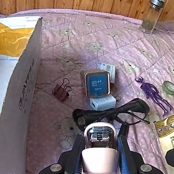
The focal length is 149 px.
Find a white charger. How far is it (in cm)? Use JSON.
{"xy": [102, 103], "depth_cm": 28.1}
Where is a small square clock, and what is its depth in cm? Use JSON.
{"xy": [97, 84], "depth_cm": 27.5}
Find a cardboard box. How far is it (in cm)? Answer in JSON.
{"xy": [20, 91], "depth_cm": 17.9}
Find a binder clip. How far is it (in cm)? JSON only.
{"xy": [59, 91], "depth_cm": 29.4}
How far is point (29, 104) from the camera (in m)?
0.240
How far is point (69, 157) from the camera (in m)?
0.091
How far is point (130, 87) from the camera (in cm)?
35.9
